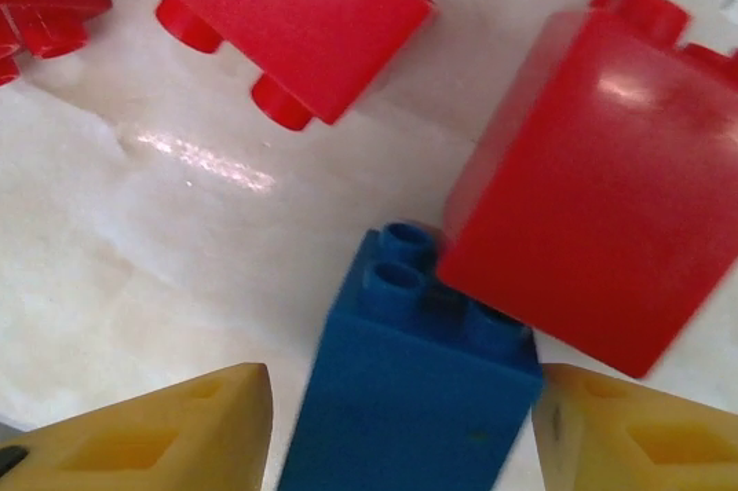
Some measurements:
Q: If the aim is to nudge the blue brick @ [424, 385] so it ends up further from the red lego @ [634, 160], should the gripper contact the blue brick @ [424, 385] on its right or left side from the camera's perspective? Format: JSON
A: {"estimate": "right"}
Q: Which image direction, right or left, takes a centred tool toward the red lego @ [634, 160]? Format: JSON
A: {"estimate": "right"}
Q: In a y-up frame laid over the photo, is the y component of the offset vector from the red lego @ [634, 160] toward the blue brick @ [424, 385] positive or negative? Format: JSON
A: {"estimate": "negative"}
